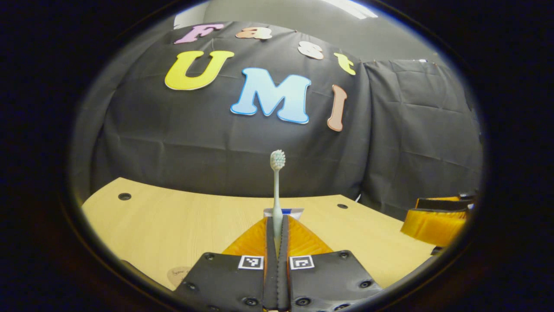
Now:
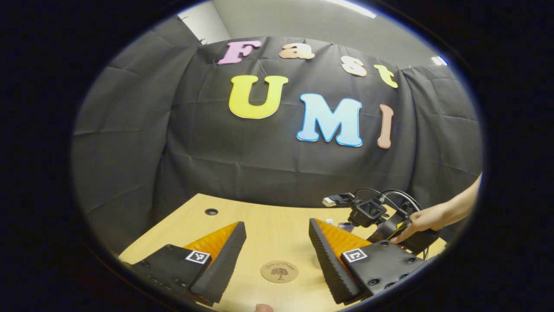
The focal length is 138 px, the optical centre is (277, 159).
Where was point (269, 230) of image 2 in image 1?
[184, 222]
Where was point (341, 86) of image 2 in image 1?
[292, 64]
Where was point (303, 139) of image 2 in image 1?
[238, 112]
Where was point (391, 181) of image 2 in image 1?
[343, 169]
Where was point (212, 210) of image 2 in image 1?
[126, 195]
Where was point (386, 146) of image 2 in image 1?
[337, 128]
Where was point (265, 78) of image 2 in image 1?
[211, 52]
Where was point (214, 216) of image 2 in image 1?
[126, 201]
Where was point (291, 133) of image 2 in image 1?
[224, 106]
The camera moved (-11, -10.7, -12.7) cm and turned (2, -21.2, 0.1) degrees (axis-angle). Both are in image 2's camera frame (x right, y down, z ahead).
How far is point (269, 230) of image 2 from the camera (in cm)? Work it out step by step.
Match in image 1: (184, 222)
Lens distortion: too large to triangulate
Estimated depth ~ 48.6 cm
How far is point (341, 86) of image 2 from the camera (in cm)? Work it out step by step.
Match in image 1: (292, 64)
Lens distortion: too large to triangulate
Estimated depth ~ 79.6 cm
